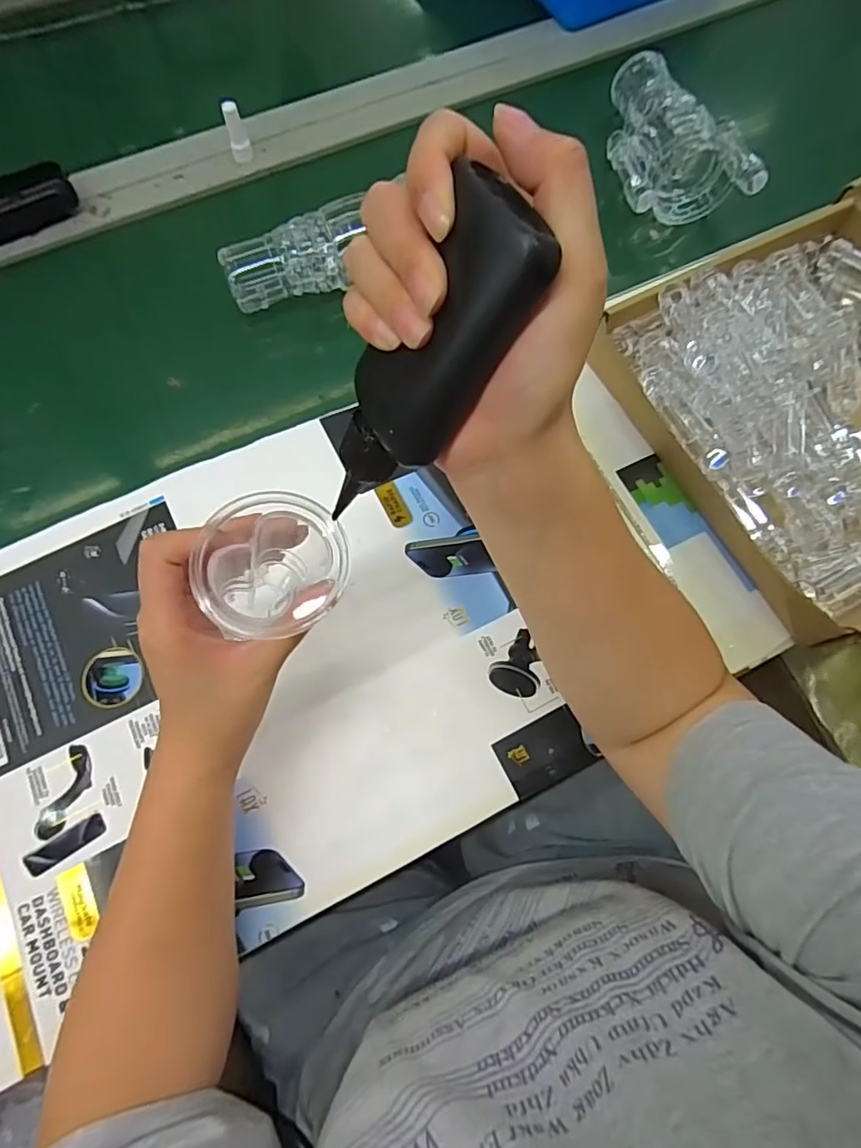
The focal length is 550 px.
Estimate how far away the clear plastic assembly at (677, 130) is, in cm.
54.8
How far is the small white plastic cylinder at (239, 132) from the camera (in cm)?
55.0
